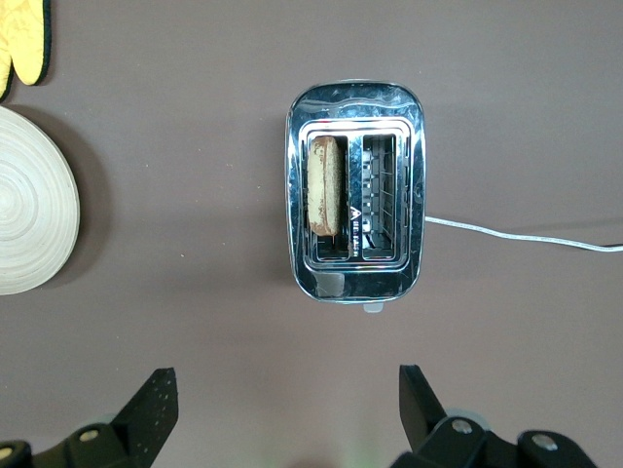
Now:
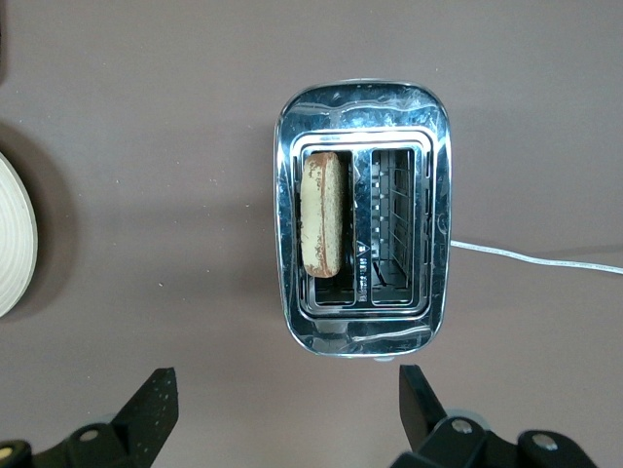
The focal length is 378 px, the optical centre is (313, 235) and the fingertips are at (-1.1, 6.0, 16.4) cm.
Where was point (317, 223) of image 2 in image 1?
[320, 188]
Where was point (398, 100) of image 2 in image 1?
[383, 96]
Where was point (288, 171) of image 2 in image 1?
[297, 151]
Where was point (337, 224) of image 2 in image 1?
[335, 195]
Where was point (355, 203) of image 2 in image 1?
[350, 177]
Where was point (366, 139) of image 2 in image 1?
[358, 127]
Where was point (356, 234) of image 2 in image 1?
[350, 203]
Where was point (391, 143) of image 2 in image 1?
[378, 130]
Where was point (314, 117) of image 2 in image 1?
[318, 112]
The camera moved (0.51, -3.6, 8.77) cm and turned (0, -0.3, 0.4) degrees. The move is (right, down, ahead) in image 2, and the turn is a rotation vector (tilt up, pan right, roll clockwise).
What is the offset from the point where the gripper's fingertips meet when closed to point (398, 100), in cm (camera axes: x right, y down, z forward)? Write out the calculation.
In image 1: (383, 96)
Lens distortion: small
With the camera's turn undone = (383, 96) rotated by (0, 0.3, -0.4) degrees = (384, 95)
Shift in x = 384 - 398 = -14 px
Pixels from centre = 384 - 313 = 71 px
Depth = (focal length × move right - pixels from centre × move ahead) / shift = (378 × 0.51 - 71 × 8.77) / (-14) = (192.78 - 622.67) / (-14) = -429.89 / (-14) = 30.7 cm
Right of the camera = (x - centre x) × depth / focal length = (398 - 313) × 30.7 / 378 = 6.9 cm
Down from the camera = (y - centre y) × depth / focal length = (100 - 235) × 30.7 / 378 = -11.0 cm
From the fingertips = (right, down, depth) - fingertips = (6.9, -11.0, 30.7) - (-1.1, 6.0, 16.4) = (8.0, -17.0, 14.3) cm
Would the fingertips close on that exact spot? no
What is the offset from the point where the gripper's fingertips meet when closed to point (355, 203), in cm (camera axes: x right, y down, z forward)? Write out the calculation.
In image 1: (350, 177)
Lens distortion: small
With the camera's turn undone = (350, 177) rotated by (0, 0.3, -0.4) degrees = (352, 177)
Shift in y = 177 - 203 = -26 px
Pixels from centre = 177 - 235 = -58 px
Depth = (focal length × move down - pixels from centre × move ahead) / shift = (378 × (-3.6) - (-58) × 8.77) / (-26) = (-1360.8 - (-508.66)) / (-26) = -852.14 / (-26) = 32.8 cm
Right of the camera = (x - centre x) × depth / focal length = (355 - 313) × 32.8 / 378 = 3.6 cm
Down from the camera = (y - centre y) × depth / focal length = (203 - 235) × 32.8 / 378 = -2.8 cm
From the fingertips = (right, down, depth) - fingertips = (3.6, -2.8, 32.8) - (-1.1, 6.0, 16.4) = (4.7, -8.8, 16.4) cm
Would the fingertips close on that exact spot? no
